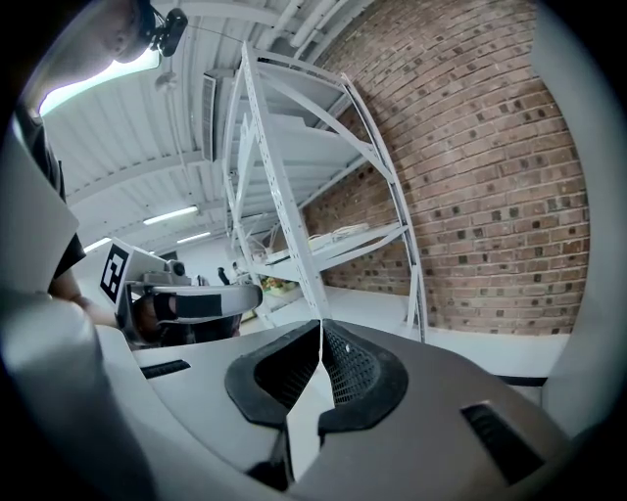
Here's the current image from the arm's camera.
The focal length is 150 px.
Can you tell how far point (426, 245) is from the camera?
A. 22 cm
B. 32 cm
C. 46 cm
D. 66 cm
D. 66 cm
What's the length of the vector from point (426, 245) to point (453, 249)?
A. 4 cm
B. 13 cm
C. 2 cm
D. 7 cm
B. 13 cm
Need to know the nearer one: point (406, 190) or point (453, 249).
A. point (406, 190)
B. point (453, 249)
B. point (453, 249)
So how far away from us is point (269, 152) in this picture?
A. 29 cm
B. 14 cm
A. 29 cm
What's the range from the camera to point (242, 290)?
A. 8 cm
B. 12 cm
B. 12 cm
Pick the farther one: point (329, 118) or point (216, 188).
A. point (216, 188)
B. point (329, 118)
A. point (216, 188)
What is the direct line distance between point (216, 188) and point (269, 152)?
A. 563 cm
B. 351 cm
B. 351 cm
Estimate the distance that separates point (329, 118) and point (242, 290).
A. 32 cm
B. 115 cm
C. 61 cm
C. 61 cm
